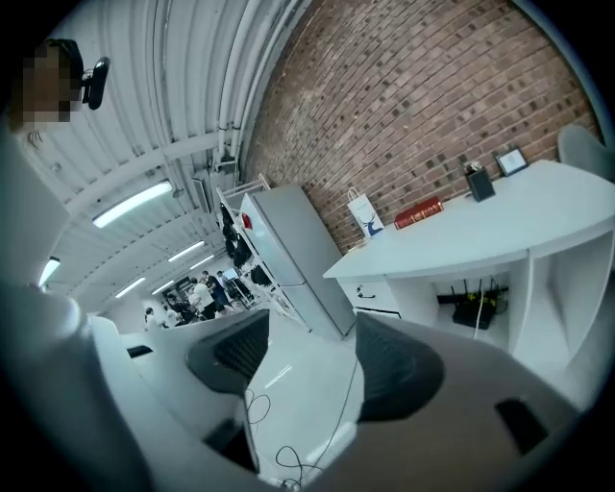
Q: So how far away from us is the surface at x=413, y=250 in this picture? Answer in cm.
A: 45.6 cm.
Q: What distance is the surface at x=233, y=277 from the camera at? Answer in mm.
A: 3928 mm.
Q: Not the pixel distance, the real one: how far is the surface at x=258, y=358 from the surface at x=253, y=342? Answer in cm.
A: 1.7 cm.
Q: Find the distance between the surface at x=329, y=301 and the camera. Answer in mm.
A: 1170 mm.
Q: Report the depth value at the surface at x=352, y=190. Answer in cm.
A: 105.8 cm.
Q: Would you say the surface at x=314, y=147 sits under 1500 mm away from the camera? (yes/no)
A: Yes.
